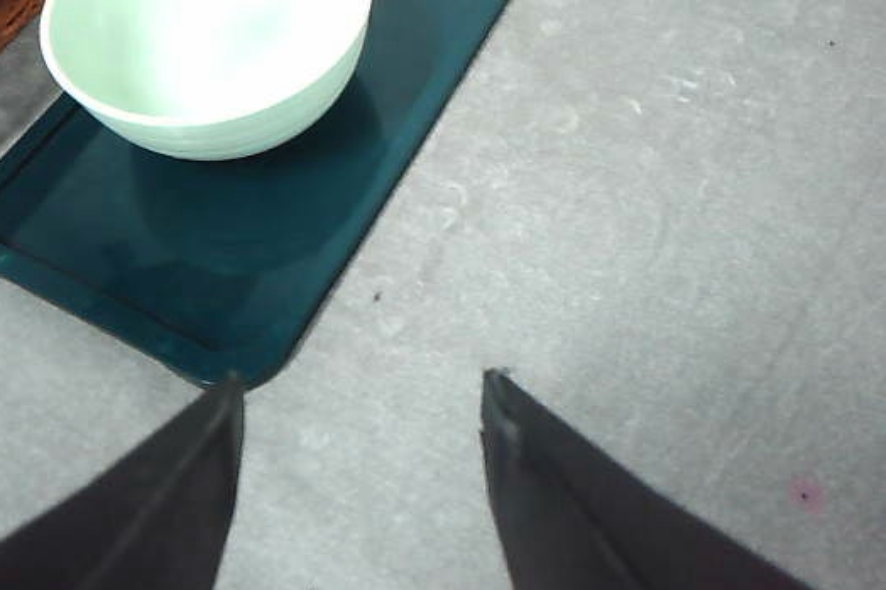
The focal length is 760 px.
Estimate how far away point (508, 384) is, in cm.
12.0
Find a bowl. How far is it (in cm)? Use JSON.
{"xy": [203, 26], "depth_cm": 35.1}
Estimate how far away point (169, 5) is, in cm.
34.4
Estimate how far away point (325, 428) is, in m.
0.276
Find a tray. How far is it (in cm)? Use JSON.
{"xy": [207, 262], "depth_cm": 31.1}
